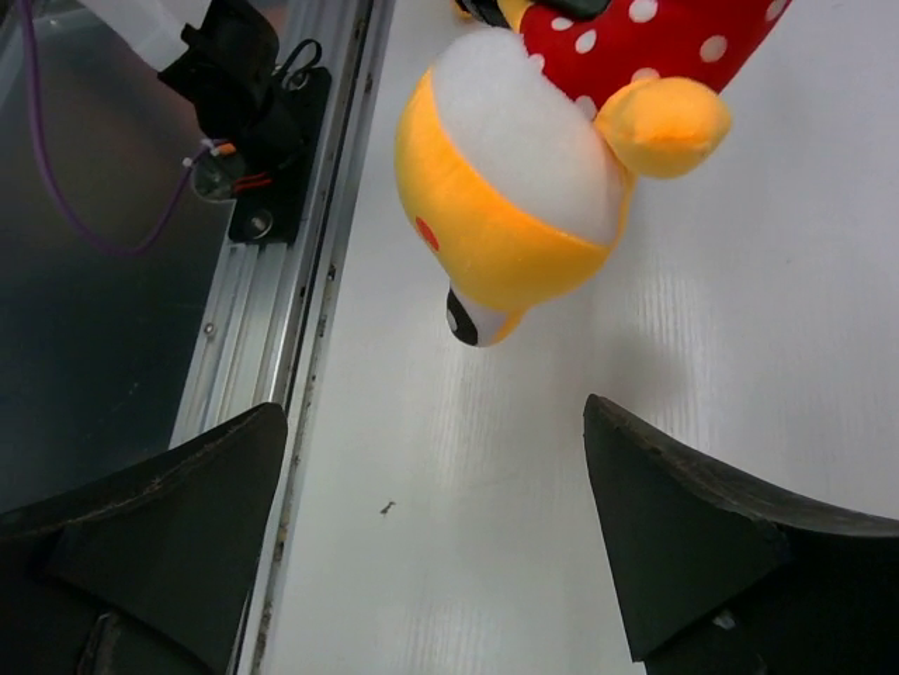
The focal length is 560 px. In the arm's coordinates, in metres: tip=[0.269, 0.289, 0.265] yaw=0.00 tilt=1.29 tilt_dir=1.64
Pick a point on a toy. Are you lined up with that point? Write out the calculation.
Toy: at (531, 127)
Going straight down, the gripper lands at: (533, 513)
Error right in the picture ≈ 0.033 m
Error up in the picture ≈ 0.095 m
Picture right, in the arm's axes = (cos(yaw), sin(yaw)) = (cos(0.00), sin(0.00)) = (1.000, 0.000)
Picture up, in the arm's axes = (-sin(yaw), cos(yaw)) = (0.000, 1.000)
Move = error right · picture right + error up · picture up = 0.033 · (1.000, 0.000) + 0.095 · (0.000, 1.000) = (0.033, 0.095) m
New position = tip + move = (0.269, 0.289) + (0.033, 0.095) = (0.302, 0.384) m
Distance to move = √(0.033² + 0.095²) = 0.101 m
Lined up (within 0.02 m)? 0.101 ≥ 0.02, so no
